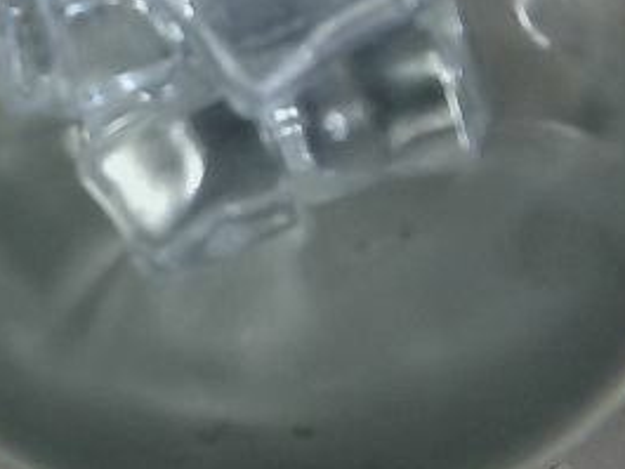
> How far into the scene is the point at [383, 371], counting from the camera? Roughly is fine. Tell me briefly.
Around 17 centimeters.
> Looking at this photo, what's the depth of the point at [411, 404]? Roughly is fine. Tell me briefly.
Estimated at 16 centimeters.
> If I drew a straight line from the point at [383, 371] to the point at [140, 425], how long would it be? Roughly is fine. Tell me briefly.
That's roughly 4 centimeters.
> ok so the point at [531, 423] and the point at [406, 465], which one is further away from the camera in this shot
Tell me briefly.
It would be the point at [531, 423].
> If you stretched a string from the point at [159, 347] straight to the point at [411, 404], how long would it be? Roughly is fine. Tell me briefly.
Approximately 4 centimeters.
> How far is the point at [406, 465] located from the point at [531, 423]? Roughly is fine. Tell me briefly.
Looks like 3 centimeters.
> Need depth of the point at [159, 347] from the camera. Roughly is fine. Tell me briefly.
Somewhere near 17 centimeters.
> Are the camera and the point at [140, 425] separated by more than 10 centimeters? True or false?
true
